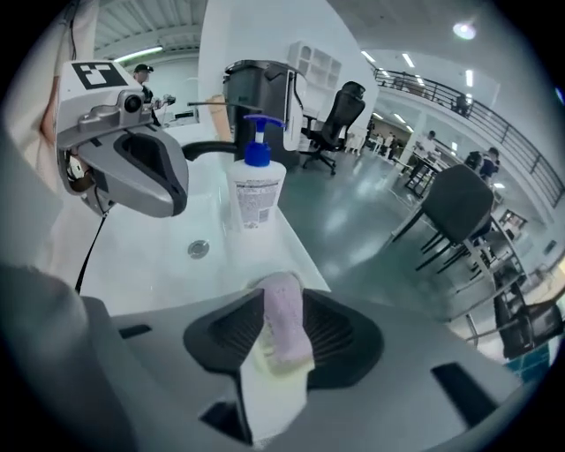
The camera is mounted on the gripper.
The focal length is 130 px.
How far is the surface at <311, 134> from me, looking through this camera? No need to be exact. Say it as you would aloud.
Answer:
five feet
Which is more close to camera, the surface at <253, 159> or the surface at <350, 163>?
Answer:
the surface at <253, 159>
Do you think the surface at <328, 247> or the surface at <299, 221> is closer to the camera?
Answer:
the surface at <328, 247>
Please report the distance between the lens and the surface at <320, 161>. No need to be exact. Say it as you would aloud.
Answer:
six feet
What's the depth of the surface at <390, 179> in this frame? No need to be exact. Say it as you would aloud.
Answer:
seven feet
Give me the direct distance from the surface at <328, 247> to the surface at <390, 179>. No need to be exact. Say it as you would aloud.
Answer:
eight feet
